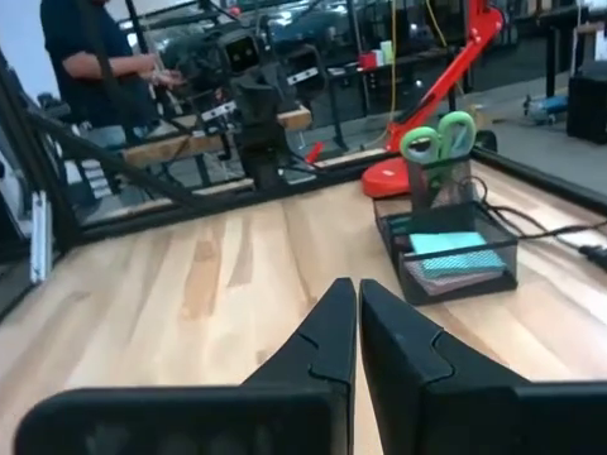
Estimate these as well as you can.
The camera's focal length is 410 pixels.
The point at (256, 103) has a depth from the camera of 53.8 centimetres.
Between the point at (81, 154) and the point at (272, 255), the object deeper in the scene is the point at (81, 154).
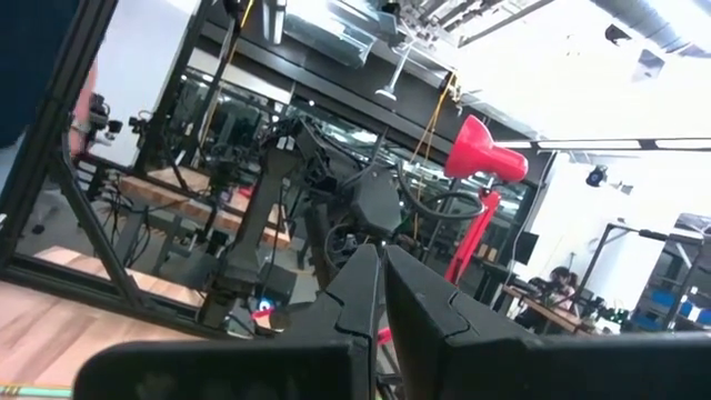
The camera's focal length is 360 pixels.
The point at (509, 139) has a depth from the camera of 443.5 centimetres.
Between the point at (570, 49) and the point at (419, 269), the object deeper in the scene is the point at (570, 49).
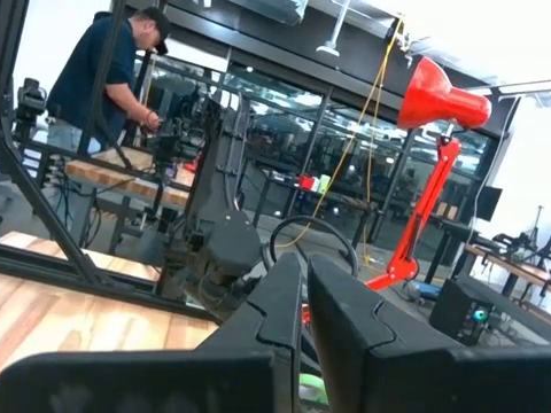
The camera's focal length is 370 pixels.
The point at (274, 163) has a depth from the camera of 466.9 centimetres.
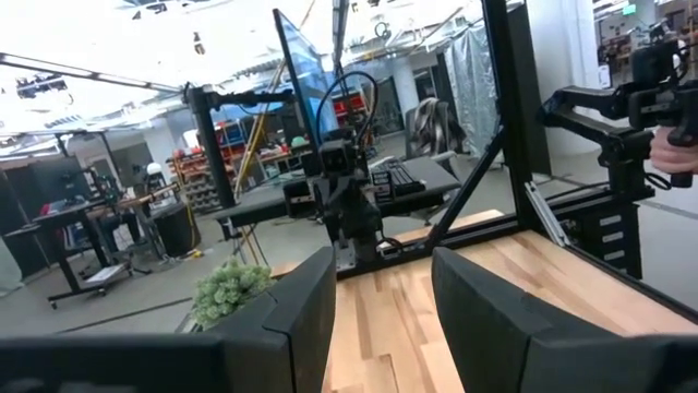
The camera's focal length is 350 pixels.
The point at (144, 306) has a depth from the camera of 309.7 centimetres.
